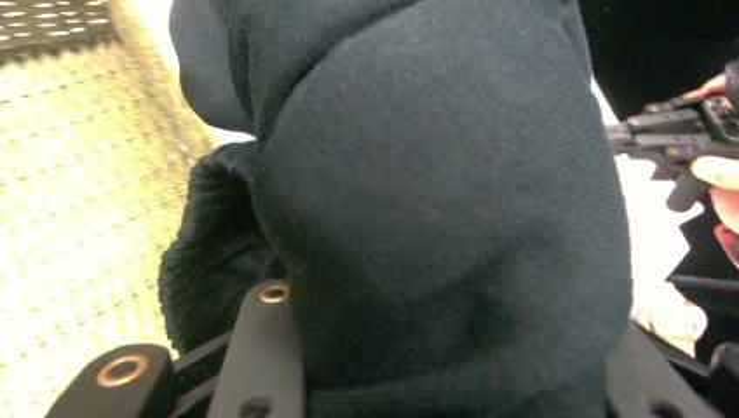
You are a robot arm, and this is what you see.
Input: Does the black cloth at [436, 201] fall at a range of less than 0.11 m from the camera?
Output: Yes
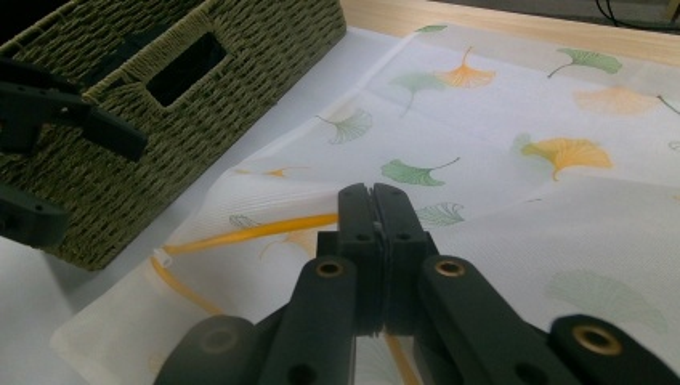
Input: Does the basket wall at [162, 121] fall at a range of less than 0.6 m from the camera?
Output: Yes
